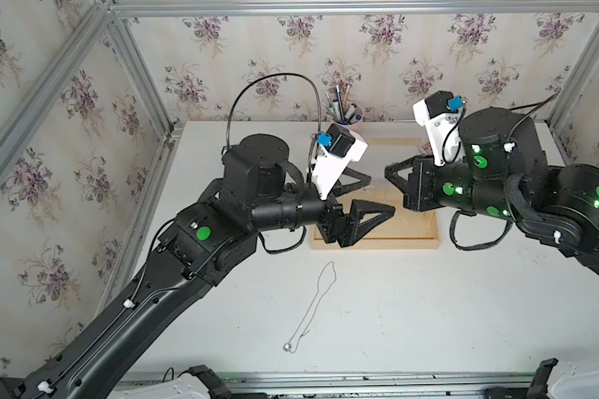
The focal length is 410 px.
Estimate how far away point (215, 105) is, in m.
1.210
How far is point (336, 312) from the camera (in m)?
0.876
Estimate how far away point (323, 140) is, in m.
0.498
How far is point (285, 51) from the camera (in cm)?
108.4
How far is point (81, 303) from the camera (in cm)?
86.6
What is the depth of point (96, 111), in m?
0.946
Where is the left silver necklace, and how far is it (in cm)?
(327, 277), 92.3 cm
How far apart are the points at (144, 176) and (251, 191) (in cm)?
83.7
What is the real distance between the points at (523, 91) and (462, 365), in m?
0.786
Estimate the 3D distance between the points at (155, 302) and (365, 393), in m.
0.532
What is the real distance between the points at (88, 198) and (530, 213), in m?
0.915
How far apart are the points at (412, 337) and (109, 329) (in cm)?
60.3
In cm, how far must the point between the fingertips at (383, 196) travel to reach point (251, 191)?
20.7
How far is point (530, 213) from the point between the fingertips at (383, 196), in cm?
22.9
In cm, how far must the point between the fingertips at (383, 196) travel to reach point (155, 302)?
31.5
